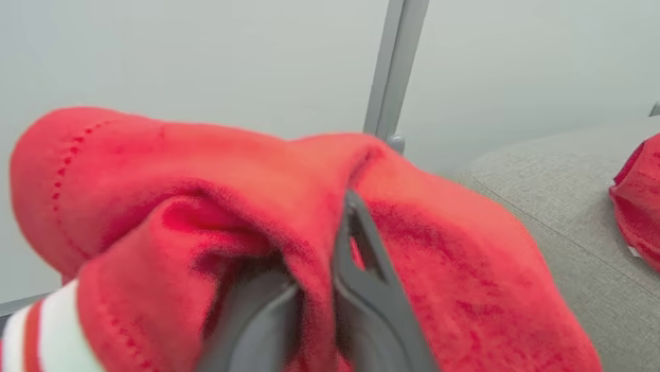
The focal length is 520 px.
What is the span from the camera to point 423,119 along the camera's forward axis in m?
0.910

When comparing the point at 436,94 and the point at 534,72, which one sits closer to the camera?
the point at 436,94

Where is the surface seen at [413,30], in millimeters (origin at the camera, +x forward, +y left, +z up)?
(792, -128, 238)

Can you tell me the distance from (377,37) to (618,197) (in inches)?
15.75

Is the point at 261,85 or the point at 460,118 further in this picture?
the point at 460,118

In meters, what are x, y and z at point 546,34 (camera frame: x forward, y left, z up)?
(0.977, -0.402, 0.283)

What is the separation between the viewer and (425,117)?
35.82 inches

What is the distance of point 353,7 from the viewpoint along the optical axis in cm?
70.5

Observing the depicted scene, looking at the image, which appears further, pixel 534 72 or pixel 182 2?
pixel 534 72

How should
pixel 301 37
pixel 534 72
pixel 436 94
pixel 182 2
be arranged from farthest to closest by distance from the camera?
1. pixel 534 72
2. pixel 436 94
3. pixel 301 37
4. pixel 182 2

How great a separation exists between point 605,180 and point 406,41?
1.187 ft

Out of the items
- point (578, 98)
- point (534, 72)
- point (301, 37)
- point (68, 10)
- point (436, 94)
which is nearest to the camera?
point (68, 10)

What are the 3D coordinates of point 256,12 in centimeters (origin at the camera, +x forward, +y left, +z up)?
(62.6, 8.9, 21.3)

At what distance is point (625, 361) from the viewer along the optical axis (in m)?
0.444

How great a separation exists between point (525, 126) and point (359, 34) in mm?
528

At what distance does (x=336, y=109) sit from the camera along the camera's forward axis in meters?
0.781

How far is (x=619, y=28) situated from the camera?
3.650 ft

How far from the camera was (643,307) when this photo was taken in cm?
44.9

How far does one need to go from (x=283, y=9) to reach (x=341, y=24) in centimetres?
9.8

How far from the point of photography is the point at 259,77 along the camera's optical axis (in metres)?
0.674

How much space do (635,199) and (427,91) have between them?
459 mm

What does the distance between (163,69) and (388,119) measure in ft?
1.290

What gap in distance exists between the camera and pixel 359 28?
0.730m
